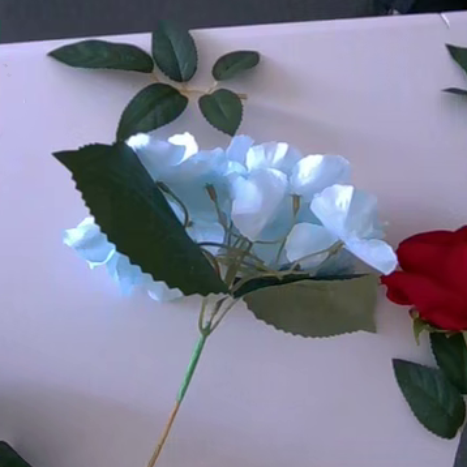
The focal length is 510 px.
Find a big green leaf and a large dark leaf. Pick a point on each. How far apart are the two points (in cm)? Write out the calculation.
Big green leaf: at (429, 397), depth ≈ 33.1 cm
Large dark leaf: at (153, 106), depth ≈ 35.4 cm
Difference in the image plane ≈ 26.6 cm
Depth difference = 35.4 - 33.1 = 2.3 cm
Distance = sqrt(difference in the image plane^2 + depth difference^2) = sqrt(26.6^2 + 2.3^2) = 26.7 cm
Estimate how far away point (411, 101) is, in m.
0.401
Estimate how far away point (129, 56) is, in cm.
37.0
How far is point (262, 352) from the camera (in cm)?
33.0
